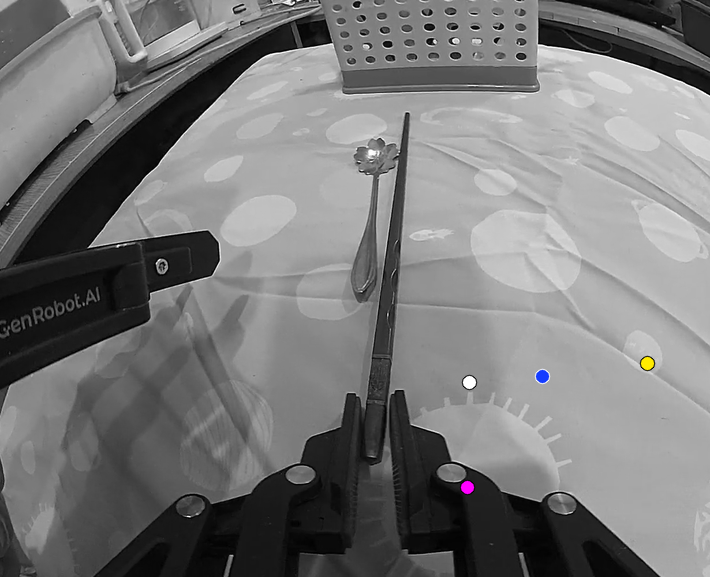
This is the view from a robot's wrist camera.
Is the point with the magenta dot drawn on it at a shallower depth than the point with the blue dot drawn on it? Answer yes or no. Yes.
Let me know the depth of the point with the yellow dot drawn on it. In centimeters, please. 10 cm.
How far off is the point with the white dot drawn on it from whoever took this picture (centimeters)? 12 cm.
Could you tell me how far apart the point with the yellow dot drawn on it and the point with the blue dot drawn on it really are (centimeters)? 5 cm.
